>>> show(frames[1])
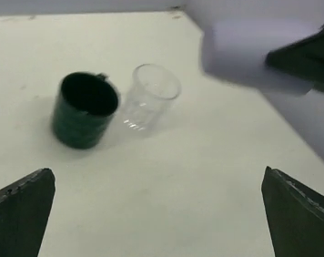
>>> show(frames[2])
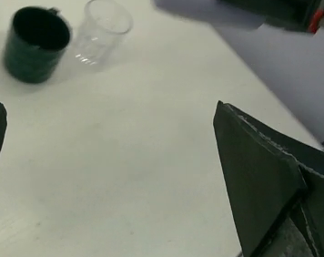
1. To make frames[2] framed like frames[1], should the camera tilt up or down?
up
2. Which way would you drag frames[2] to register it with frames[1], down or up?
down
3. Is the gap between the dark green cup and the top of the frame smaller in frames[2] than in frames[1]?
yes
